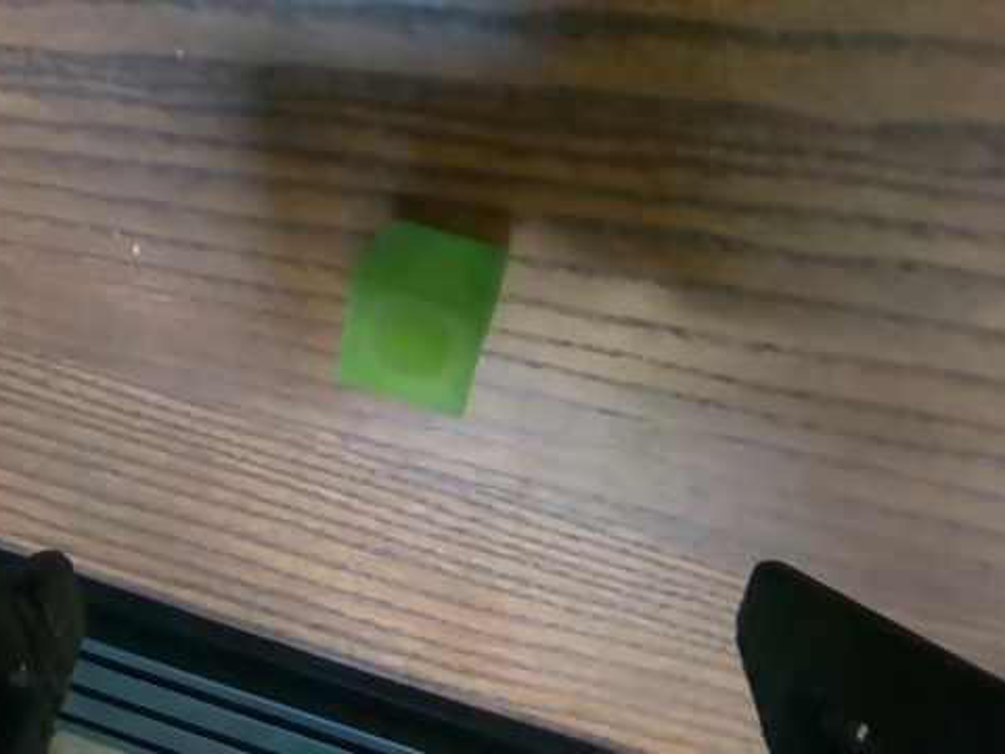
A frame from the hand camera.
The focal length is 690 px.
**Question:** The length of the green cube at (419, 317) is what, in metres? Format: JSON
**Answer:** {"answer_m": 0.035}

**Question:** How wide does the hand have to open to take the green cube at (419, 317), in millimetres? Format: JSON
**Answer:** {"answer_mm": 25}

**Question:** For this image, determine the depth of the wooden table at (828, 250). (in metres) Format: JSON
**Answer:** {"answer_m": 0.126}

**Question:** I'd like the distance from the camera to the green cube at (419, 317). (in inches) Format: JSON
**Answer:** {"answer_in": 4.8}

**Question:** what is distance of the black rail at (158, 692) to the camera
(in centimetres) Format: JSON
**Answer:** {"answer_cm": 22.9}

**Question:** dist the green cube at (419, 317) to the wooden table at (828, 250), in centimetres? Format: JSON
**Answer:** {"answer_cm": 7.7}

